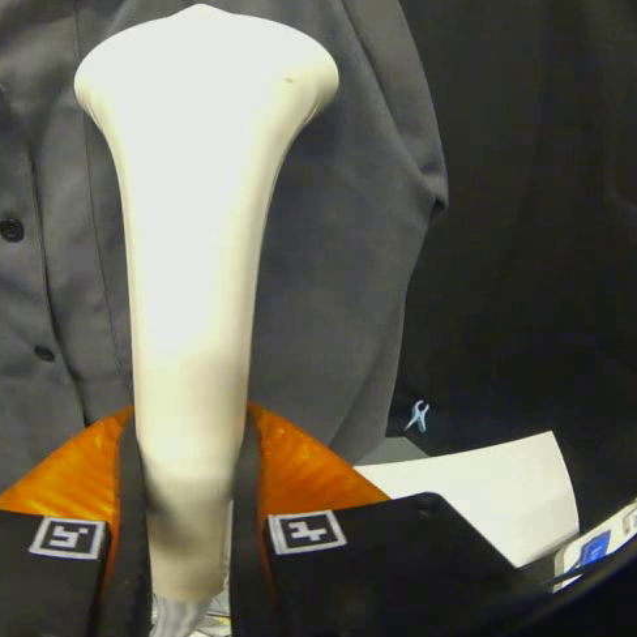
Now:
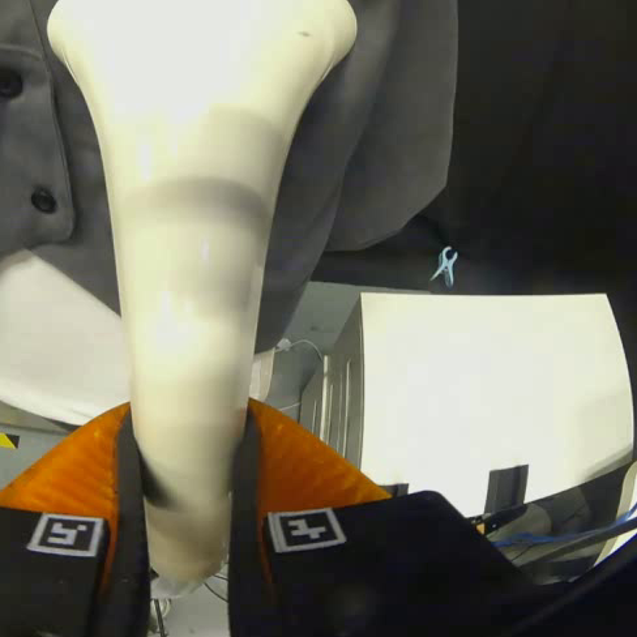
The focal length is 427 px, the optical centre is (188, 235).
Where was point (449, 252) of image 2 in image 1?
[421, 405]
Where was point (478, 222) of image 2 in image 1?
[442, 383]
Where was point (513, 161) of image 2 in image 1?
[473, 327]
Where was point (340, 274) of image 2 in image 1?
hidden
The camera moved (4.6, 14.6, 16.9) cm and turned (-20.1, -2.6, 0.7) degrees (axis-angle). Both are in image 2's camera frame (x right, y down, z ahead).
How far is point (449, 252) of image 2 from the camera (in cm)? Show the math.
Same point in image 1: (421, 405)
Lens distortion: too large to triangulate
Depth by eye: about 111.8 cm
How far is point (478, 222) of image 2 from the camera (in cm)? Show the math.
Same point in image 1: (442, 383)
Lens distortion: too large to triangulate
Depth by eye: about 99.2 cm
